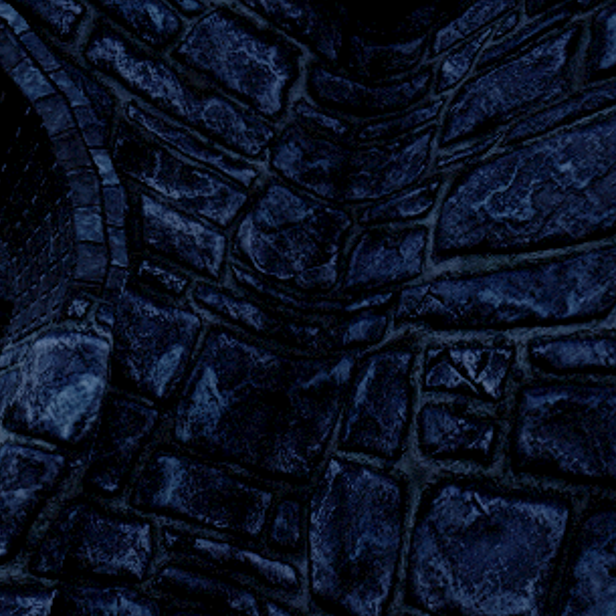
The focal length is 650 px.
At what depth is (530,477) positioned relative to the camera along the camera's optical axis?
266 centimetres

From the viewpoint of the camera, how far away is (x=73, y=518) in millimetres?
3342

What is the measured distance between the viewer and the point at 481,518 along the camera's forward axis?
9.03 ft

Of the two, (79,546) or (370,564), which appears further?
(79,546)

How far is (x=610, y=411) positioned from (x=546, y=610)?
77cm

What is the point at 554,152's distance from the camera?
336 centimetres

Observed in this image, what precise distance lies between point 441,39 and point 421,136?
2.63ft

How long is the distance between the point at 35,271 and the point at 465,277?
118 inches

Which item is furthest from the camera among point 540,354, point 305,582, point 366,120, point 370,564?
point 366,120

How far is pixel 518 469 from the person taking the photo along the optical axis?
272 centimetres

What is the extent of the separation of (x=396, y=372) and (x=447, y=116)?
172 centimetres

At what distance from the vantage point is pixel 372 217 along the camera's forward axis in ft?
14.7

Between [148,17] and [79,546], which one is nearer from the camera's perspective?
[79,546]

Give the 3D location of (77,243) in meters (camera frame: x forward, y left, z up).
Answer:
(3.64, 1.34, 0.36)

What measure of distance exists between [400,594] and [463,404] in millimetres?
922

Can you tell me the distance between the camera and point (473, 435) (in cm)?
298

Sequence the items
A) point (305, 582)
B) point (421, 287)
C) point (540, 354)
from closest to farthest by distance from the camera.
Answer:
1. point (540, 354)
2. point (305, 582)
3. point (421, 287)

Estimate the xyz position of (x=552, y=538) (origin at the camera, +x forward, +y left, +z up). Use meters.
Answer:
(2.47, -0.91, -0.87)

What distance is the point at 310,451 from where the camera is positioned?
3931 mm

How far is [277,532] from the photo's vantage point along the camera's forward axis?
12.6 feet

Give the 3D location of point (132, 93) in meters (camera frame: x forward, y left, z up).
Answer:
(4.06, 1.11, 1.32)

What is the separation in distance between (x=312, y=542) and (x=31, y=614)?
1.54 m

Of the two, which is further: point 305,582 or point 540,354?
point 305,582
